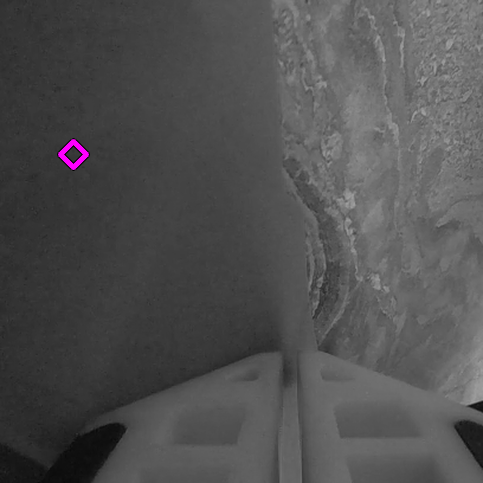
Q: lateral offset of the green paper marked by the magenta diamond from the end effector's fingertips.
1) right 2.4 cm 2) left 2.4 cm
2) left 2.4 cm
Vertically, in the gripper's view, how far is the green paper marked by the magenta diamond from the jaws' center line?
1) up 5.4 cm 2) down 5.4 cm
1) up 5.4 cm
